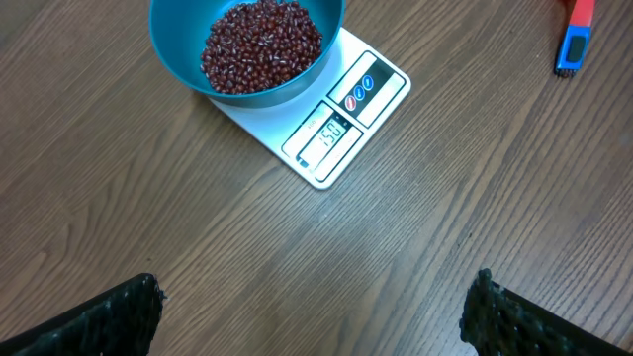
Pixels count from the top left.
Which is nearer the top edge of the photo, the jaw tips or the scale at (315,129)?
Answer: The scale at (315,129)
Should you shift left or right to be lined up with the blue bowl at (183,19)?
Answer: Left
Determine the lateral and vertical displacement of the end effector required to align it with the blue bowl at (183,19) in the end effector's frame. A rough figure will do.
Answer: Left: 13 centimeters, up: 8 centimeters
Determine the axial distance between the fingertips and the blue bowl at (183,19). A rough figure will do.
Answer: Around 27 centimeters
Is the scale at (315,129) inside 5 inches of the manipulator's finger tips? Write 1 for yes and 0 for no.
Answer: 0
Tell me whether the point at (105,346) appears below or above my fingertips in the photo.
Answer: Below
